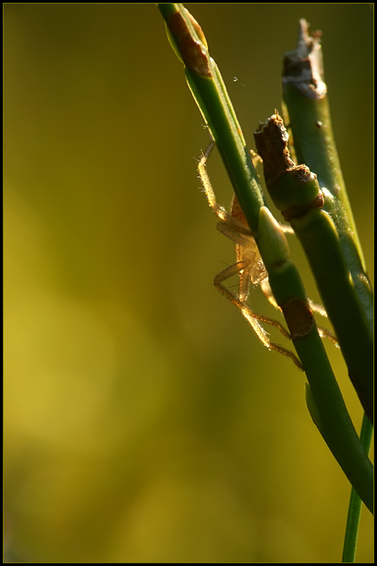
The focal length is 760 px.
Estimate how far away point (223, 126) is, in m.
0.04
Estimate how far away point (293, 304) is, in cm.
4.2
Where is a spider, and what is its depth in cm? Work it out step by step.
Position in the image: (247, 264)
Edge pixels: (202, 154), (300, 368)
Size in pixels = √((300 - 202)² + (368 - 154)²) = 235 px
Actual size ≈ 2.0 cm
Depth = focal length · actual size / size in pixels = 760 · 2.0 / 235 = 6.5 cm
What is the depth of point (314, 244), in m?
0.04
